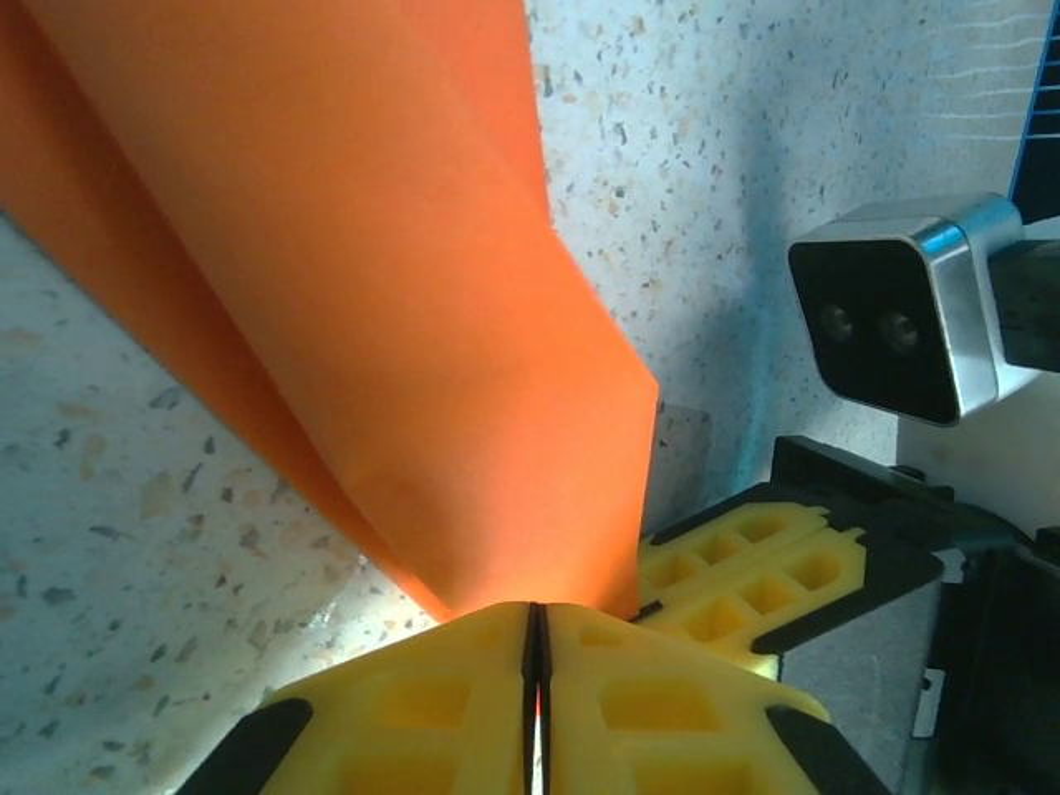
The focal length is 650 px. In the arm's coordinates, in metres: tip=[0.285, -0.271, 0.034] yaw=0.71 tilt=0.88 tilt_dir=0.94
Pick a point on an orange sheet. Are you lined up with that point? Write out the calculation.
Orange sheet: pixel (295, 191)
Spot straight below the gripper: (446, 583)
Error right in the picture: about -0.020 m
Error up in the picture: about 0.061 m
Picture right, in the arm's axes = (cos(yaw), sin(yaw)) = (cos(0.71), sin(0.71)) = (0.758, 0.652)
Picture up, in the arm's axes = (-sin(yaw), cos(yaw)) = (-0.652, 0.758)
Move = error right * picture right + error up * picture up = -0.020 * (0.758, 0.652) + 0.061 * (-0.652, 0.758) = (-0.055, 0.033) m
Target = tip + move = (0.285, -0.271) + (-0.055, 0.033) = (0.230, -0.238) m
Length of the move = sqrt((-0.055)^2 + 0.033^2) = 0.064 m
Lined up (within 0.02 m)? 0.064 >= 0.02, so no
